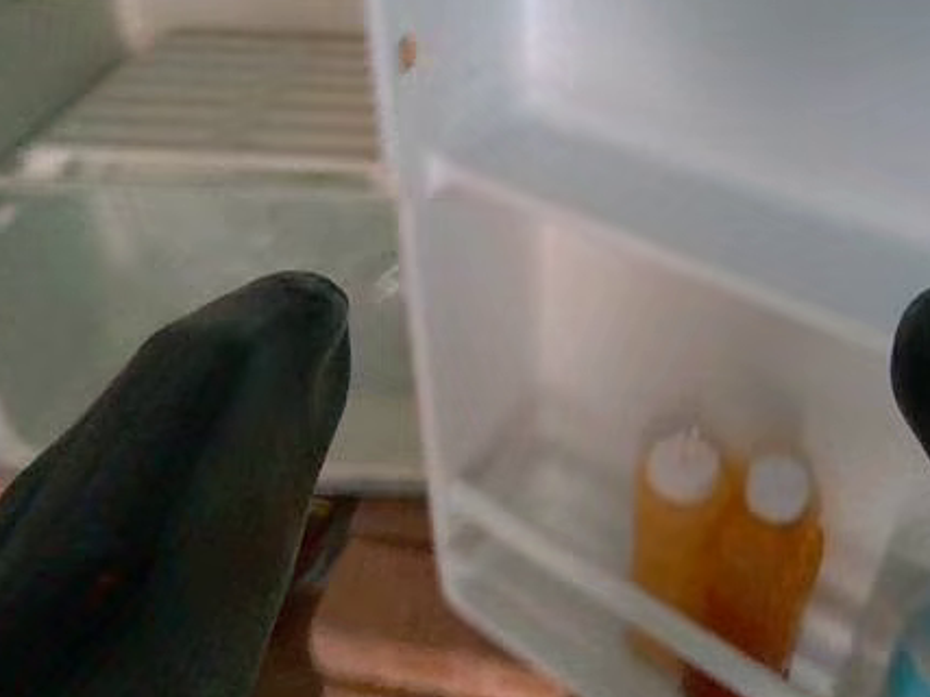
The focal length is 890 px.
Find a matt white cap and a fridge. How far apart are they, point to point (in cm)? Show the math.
Matt white cap: pixel (778, 480), depth ≈ 44.6 cm
Fridge: pixel (763, 40), depth ≈ 35.1 cm
Offset in the image plane ≈ 19.8 cm
Depth offset = 44.6 - 35.1 = 9.5 cm
Distance = √(offset in the image plane² + depth offset²) = √(19.8² + 9.5²) = 22.0 cm
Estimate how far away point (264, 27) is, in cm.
85.3
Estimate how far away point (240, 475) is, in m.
0.071
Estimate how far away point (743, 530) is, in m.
0.448
